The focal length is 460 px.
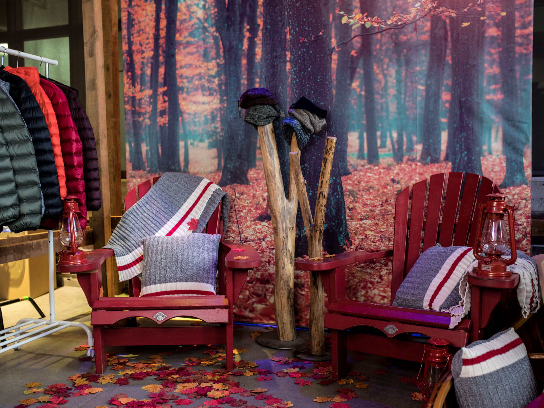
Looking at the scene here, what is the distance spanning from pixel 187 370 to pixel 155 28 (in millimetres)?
2331

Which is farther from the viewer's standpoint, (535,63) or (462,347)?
(535,63)

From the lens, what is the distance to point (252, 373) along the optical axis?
93.8 inches

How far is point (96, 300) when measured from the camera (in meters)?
2.39

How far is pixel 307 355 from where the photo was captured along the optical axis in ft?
8.68

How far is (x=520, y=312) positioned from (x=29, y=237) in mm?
3008

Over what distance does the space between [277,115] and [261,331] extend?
1423 mm

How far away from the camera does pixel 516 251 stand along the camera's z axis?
2.27 meters

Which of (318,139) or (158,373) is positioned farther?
(318,139)

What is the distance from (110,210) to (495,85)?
2.90 metres

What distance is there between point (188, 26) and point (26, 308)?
2540 mm

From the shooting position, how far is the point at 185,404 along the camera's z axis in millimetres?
2049

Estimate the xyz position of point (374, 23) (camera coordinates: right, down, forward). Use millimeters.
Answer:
(625, -1104, 2795)

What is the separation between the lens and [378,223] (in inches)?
113

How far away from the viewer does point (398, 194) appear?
2689mm

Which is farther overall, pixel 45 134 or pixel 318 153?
pixel 318 153

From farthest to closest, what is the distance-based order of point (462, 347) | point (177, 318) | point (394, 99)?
1. point (177, 318)
2. point (394, 99)
3. point (462, 347)

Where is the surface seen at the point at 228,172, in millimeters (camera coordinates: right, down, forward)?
(-307, -218, 3229)

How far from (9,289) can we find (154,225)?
1.87m

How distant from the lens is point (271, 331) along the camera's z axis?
3057 millimetres

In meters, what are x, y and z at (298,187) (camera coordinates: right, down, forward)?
(0.16, -0.10, 2.78)

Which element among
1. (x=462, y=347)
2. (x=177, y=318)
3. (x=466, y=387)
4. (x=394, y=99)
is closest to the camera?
(x=466, y=387)

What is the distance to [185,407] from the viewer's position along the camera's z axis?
2031 millimetres
